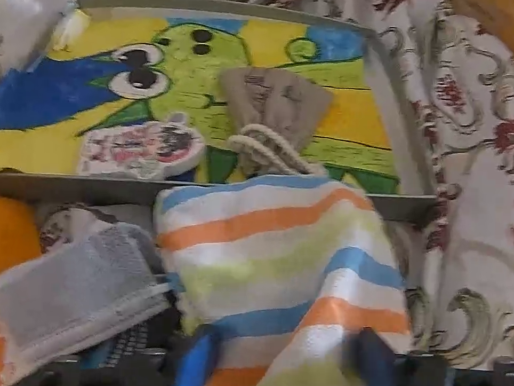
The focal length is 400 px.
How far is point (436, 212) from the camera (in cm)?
27.8
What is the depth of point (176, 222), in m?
0.166
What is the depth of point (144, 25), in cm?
35.3
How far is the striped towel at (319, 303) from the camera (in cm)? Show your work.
Actual size: about 9.3 cm
Opposite edges: (185, 325), (402, 290)
Size in pixels = sqrt((402 - 185)^2 + (325 - 290)^2) = 220 px
Depth = focal length * actual size / size in pixels = 400 * 9.3 / 220 = 16.9 cm
